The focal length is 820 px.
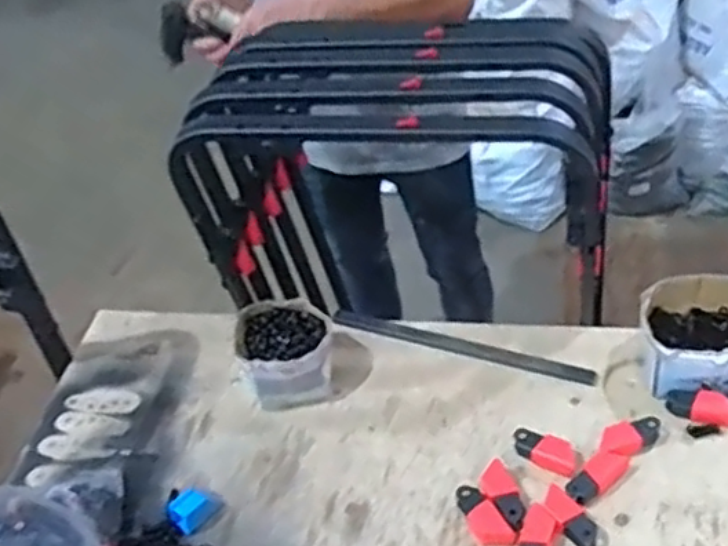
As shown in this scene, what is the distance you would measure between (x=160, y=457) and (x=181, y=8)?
0.670 meters

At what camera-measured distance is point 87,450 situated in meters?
1.096

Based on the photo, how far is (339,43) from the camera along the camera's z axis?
112.7cm

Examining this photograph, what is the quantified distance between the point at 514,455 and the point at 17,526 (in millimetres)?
560

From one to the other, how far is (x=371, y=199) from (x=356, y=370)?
776 millimetres

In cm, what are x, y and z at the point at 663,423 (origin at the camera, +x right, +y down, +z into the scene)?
(37.0, 18.3, 95.5)

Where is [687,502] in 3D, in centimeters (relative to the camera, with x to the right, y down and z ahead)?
(36.9, 26.0, 86.4)

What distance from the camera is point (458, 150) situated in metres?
1.619

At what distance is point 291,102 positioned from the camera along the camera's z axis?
1052 millimetres

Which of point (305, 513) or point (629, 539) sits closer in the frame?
point (629, 539)

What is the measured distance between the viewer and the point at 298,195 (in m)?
1.401

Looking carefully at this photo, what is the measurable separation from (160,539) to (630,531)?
536mm

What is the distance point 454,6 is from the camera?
1391 millimetres

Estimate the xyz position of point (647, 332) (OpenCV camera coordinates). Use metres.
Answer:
(0.363, 0.073, 1.010)

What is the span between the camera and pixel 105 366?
3.889 ft

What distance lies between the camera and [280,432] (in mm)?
1062

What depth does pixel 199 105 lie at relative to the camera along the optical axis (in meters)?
1.099

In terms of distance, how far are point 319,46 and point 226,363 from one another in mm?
427

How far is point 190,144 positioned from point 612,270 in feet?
5.848
